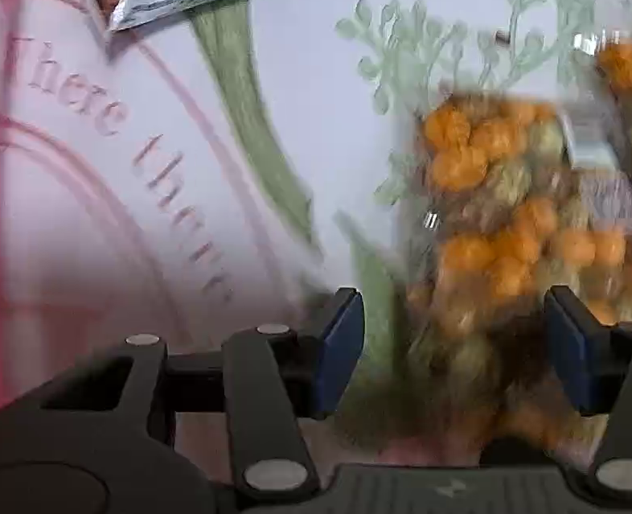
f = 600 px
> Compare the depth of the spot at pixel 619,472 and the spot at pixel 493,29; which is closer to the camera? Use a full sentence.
When the spot at pixel 619,472 and the spot at pixel 493,29 are compared by distance to the camera, the closer is the spot at pixel 619,472.
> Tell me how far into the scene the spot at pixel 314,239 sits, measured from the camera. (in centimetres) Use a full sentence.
Relative to the camera, the spot at pixel 314,239 sits at a depth of 19.3cm.
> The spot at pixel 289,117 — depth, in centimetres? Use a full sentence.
The distance between the lens and the spot at pixel 289,117 is 20.0cm.
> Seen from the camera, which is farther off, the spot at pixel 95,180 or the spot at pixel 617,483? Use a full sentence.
Of the spot at pixel 95,180 and the spot at pixel 617,483, the more remote from the camera is the spot at pixel 95,180.
